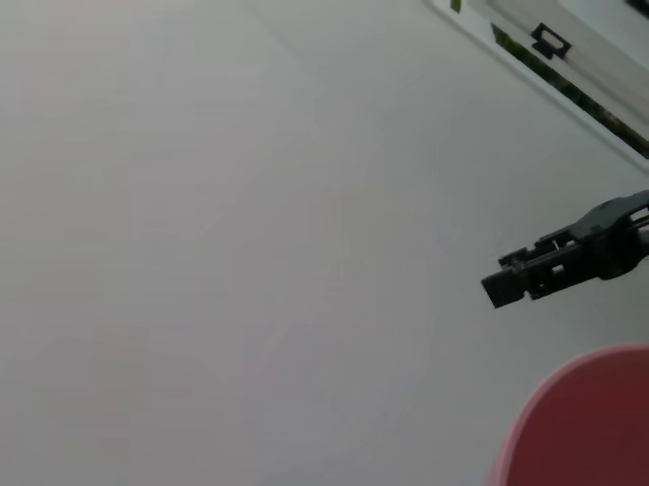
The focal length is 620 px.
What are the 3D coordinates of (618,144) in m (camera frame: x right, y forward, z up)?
(0.437, 0.909, 0.148)

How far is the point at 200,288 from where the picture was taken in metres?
0.515

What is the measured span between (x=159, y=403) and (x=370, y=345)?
18.5 cm

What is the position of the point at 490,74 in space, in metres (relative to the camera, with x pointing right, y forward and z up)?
(0.253, 0.914, 0.252)

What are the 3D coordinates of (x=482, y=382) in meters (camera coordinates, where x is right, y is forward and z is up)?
(0.150, 0.566, -0.125)

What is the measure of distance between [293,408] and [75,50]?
43.5cm

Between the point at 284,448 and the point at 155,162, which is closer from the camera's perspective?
the point at 284,448

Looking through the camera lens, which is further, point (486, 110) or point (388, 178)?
point (486, 110)

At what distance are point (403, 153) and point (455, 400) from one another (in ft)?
1.007

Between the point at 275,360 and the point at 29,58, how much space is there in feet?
1.287

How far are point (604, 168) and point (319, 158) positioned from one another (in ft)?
1.466

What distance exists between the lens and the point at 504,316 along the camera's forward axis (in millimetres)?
640

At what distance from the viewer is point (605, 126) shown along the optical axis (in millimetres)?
936

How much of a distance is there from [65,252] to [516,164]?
1.836ft

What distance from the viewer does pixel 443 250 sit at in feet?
2.138

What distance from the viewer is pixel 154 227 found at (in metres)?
0.537

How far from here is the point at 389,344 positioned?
21.55 inches

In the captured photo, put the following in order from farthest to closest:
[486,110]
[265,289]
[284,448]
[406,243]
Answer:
[486,110], [406,243], [265,289], [284,448]

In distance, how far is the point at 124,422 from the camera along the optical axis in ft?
1.433

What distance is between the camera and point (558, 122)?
0.899 metres

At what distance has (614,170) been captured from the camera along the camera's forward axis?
87.4 centimetres

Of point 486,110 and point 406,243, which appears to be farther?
point 486,110

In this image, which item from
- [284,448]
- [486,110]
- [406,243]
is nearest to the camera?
[284,448]
